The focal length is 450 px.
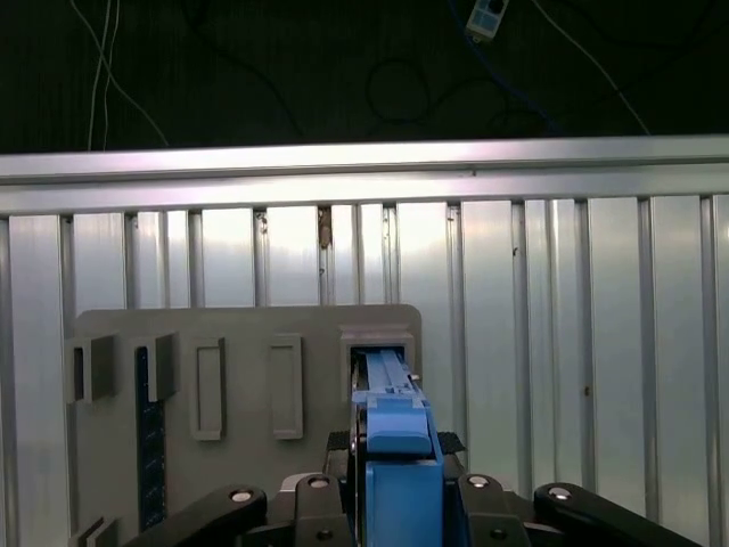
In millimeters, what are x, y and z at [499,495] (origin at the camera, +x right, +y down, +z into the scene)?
(32, 51, 105)

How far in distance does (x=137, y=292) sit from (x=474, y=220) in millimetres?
214

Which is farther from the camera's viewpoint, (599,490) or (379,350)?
(599,490)

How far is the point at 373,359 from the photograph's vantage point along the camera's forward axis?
217 mm

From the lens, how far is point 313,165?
277 mm

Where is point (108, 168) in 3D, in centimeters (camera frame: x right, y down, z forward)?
(-15.5, -6.8, 27.5)

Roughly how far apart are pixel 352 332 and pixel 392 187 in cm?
9.3

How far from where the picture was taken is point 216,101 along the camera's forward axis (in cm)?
111.2

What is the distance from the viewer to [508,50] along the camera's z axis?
111.2 cm

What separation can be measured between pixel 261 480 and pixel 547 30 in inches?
48.69

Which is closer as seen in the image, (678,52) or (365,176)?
(365,176)

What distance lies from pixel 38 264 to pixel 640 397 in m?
0.383

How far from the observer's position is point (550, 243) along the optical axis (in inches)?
11.09

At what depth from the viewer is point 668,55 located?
3.682ft

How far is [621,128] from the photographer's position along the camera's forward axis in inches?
44.24

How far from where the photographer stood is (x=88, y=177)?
27.6cm

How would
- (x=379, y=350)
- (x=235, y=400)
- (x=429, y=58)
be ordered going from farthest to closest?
1. (x=429, y=58)
2. (x=235, y=400)
3. (x=379, y=350)

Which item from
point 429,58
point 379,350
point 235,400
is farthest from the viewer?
point 429,58

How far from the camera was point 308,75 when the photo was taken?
1.109 metres

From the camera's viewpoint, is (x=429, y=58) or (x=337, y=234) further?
(x=429, y=58)

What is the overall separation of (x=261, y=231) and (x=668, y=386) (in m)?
0.272

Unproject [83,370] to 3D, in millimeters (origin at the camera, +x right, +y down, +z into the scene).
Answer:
(-153, 51, 247)

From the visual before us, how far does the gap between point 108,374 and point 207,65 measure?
105.3 centimetres
